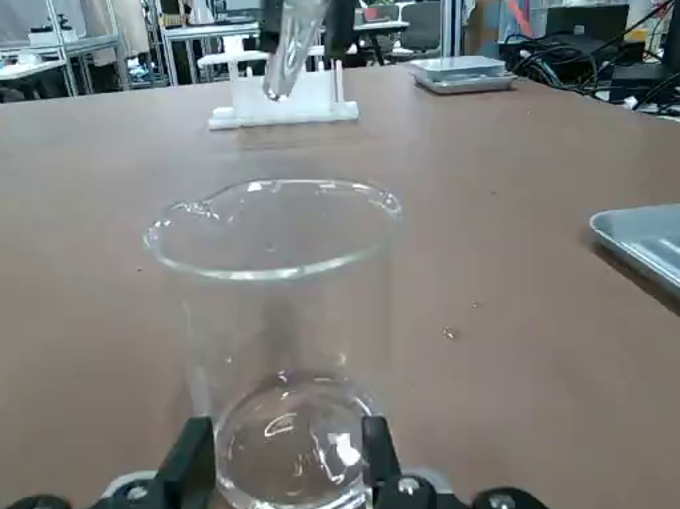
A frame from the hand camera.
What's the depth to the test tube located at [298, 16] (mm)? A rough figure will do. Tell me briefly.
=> Roughly 306 mm.
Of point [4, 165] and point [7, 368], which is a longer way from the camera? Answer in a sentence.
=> Point [4, 165] is the more distant one.
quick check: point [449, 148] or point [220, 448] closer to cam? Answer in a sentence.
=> The nearer one is point [220, 448].
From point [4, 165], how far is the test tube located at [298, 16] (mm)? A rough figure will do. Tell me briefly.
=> ~530 mm
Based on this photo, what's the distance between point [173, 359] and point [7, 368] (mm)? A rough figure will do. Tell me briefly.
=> About 87 mm.
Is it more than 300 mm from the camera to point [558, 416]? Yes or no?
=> no
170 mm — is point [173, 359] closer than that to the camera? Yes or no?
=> no
